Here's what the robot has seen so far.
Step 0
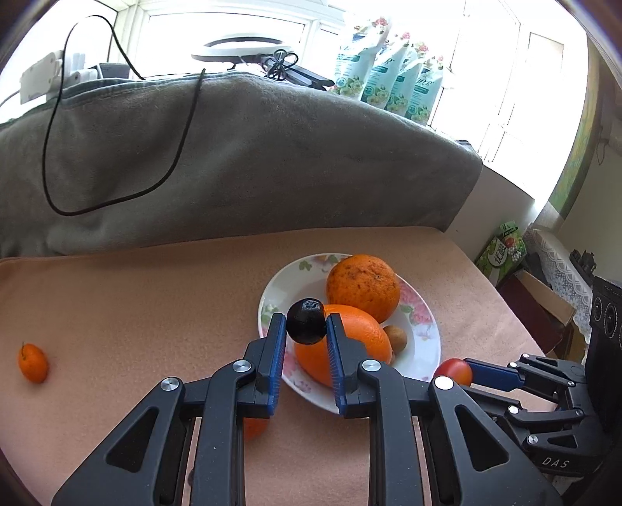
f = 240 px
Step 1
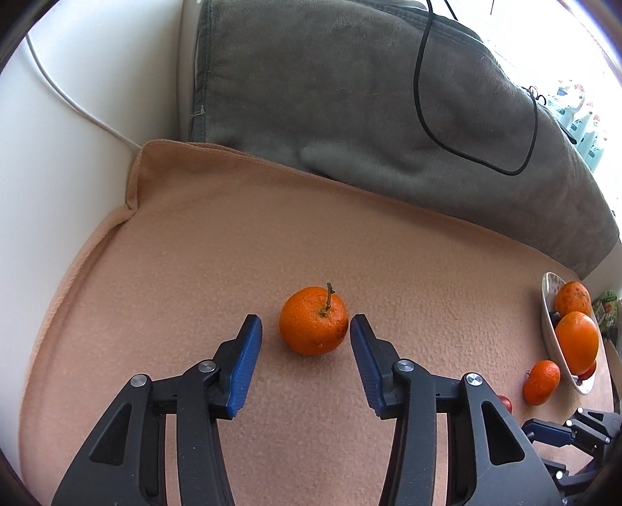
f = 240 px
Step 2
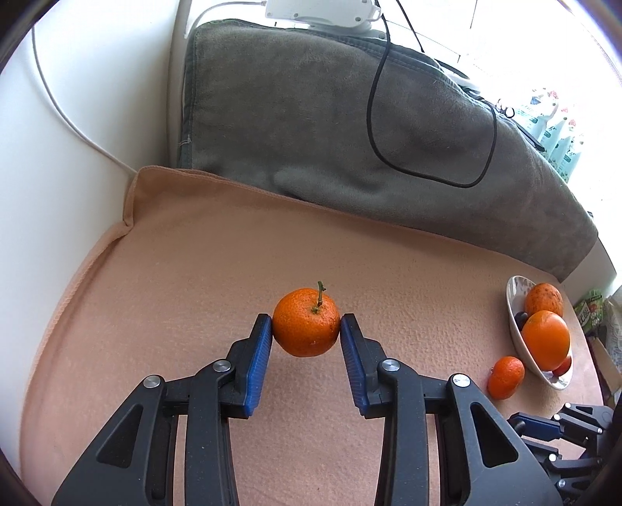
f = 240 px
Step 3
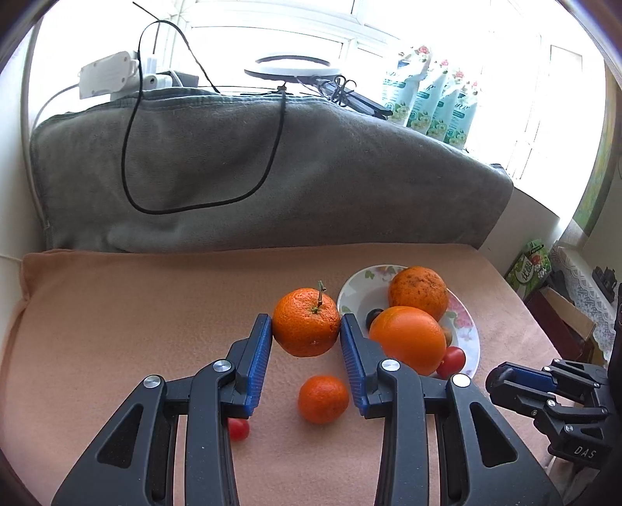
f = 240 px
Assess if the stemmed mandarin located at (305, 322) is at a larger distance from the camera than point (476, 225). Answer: No.
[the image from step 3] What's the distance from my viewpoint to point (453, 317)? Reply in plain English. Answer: I'd estimate 25.4 centimetres.
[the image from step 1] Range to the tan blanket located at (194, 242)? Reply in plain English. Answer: Estimated at 15.6 centimetres.
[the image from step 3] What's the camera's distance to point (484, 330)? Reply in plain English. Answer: The depth is 26.4 centimetres.
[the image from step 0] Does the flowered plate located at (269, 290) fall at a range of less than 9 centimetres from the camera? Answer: No.
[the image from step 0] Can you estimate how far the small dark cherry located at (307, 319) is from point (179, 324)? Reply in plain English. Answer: About 14.2 centimetres apart.
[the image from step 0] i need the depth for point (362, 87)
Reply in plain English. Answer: Roughly 35.6 centimetres.
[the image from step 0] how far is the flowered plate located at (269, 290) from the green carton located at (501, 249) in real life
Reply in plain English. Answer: They're about 76.7 centimetres apart.
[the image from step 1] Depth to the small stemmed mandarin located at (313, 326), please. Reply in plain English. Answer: About 11.1 centimetres from the camera.
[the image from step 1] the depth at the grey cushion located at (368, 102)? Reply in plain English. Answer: Roughly 16.5 centimetres.
